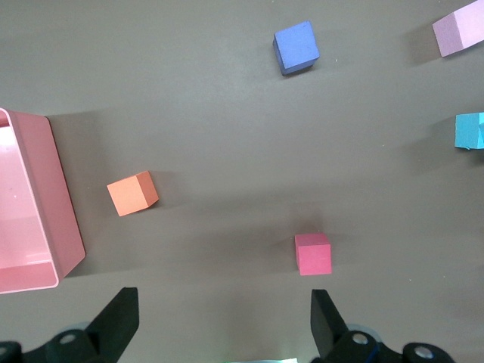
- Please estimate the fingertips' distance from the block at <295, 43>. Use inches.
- Approx. 16.8 inches.
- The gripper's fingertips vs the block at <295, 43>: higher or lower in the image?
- Lower.
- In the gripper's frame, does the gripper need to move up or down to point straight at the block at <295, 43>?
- Up.
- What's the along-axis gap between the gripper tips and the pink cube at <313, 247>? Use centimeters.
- Approx. 35.8 centimeters.
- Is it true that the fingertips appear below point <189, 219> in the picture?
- Yes.
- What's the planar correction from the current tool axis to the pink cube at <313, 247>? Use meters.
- Right by 0.134 meters, down by 0.083 meters.
